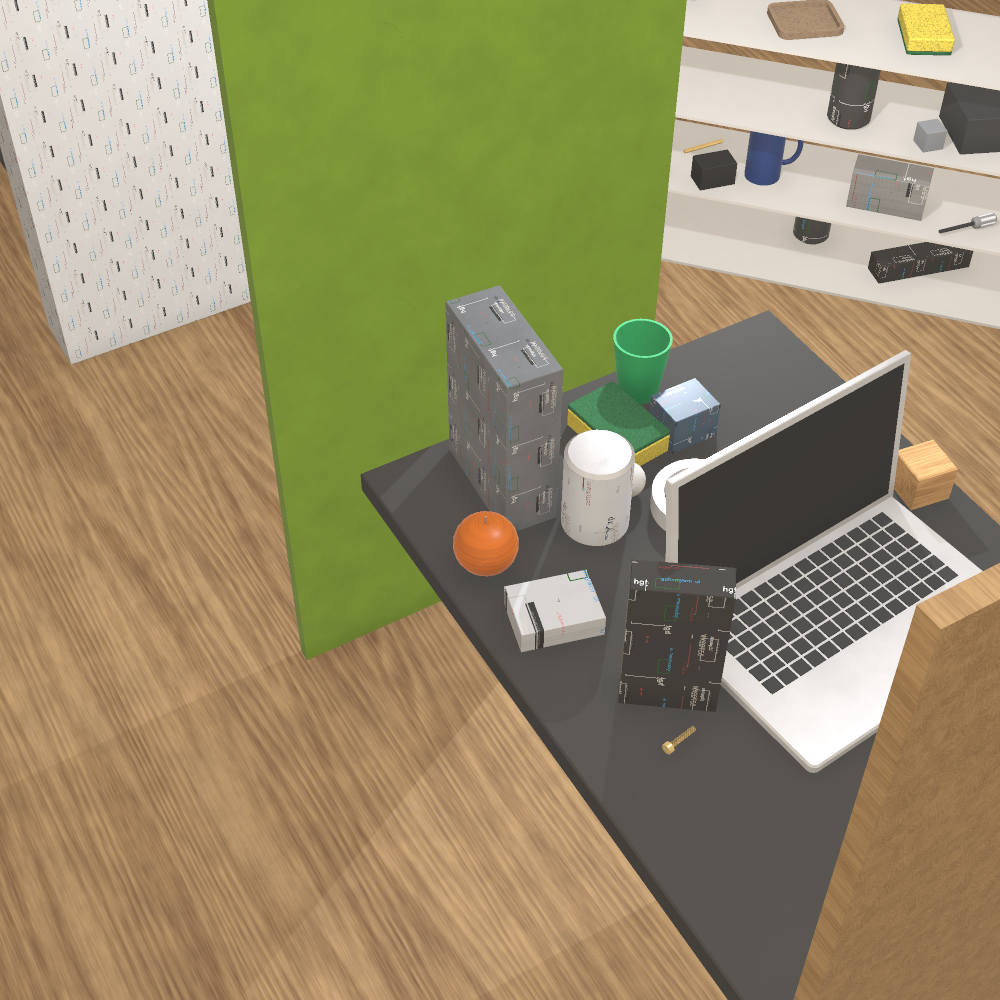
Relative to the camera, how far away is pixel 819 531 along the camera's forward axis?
167.5 centimetres

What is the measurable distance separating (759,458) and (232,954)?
99.7cm

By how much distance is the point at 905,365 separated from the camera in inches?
63.27

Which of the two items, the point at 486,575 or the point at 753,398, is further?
the point at 753,398

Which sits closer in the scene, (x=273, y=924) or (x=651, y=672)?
(x=651, y=672)

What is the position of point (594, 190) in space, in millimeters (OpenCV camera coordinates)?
(121, -397, 2018)

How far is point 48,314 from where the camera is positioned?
2810mm

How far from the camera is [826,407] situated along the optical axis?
1.560 m

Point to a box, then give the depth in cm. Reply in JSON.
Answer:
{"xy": [503, 407], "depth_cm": 157.0}

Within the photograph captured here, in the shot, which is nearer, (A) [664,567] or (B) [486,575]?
(A) [664,567]

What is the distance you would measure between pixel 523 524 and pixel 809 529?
304 mm

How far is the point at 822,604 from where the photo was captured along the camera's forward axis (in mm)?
1623

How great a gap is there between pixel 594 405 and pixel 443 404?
0.389 m

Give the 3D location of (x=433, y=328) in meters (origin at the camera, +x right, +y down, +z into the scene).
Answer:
(-0.086, -0.221, 2.030)

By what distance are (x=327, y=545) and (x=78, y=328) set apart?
2.701ft

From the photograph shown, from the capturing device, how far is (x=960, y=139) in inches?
105.51

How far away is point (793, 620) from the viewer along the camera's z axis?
5.277ft

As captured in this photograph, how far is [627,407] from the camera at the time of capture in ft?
5.881
